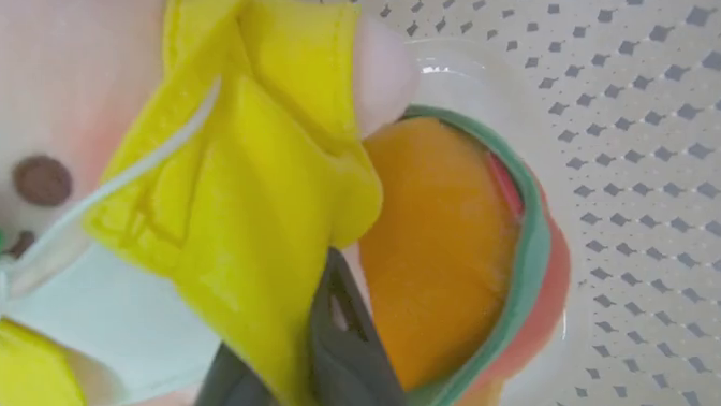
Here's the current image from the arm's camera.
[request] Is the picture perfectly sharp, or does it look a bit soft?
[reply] The picture looks a bit soft and slightly blurry.
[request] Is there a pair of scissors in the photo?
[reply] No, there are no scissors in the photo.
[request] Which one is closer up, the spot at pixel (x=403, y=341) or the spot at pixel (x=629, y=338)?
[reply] the spot at pixel (x=403, y=341)
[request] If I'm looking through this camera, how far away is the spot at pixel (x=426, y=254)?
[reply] roughly 123 millimeters
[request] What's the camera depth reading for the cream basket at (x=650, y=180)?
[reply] roughly 203 millimeters
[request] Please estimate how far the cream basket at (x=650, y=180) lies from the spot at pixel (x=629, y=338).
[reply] roughly 73 millimeters
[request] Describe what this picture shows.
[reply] A dark gripper is at a plush toy's yellow fabric, beside a round soft toy with orange, green and red layers on a clear dish, over a pale surface with a pattern of small holes.
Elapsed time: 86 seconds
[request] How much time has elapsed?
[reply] The elapsed time is 86 seconds.
